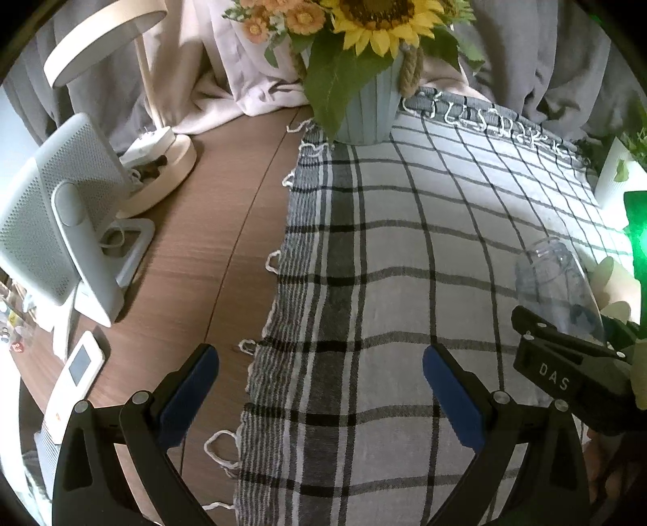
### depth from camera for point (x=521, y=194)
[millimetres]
240

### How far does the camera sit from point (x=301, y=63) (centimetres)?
22.4

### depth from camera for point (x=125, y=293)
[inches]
8.4

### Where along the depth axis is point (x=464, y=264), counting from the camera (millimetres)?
194

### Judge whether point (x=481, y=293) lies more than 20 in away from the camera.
Nope.

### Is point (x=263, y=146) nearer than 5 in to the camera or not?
Nope.

